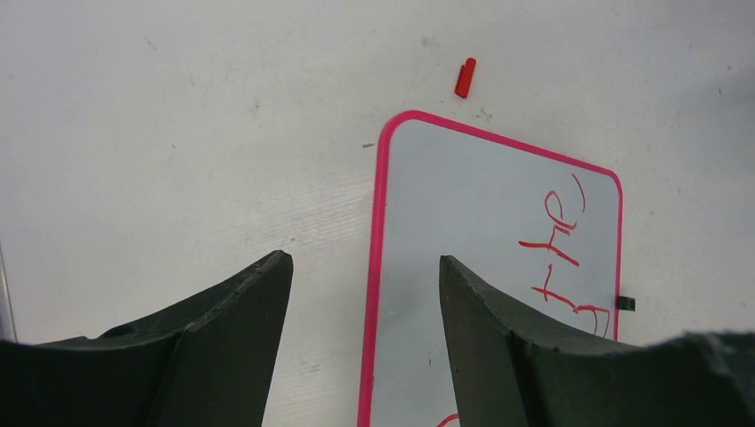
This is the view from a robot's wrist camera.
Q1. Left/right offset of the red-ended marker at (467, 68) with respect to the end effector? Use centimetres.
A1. right by 9.9 cm

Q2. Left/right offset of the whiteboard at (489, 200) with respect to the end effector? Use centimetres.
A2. right by 8.3 cm

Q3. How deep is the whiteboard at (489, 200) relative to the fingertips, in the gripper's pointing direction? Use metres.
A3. 0.098 m

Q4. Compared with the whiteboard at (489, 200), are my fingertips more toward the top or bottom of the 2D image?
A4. bottom

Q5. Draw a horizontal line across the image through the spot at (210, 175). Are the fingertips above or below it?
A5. below

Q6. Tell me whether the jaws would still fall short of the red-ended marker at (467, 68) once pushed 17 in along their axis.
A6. no

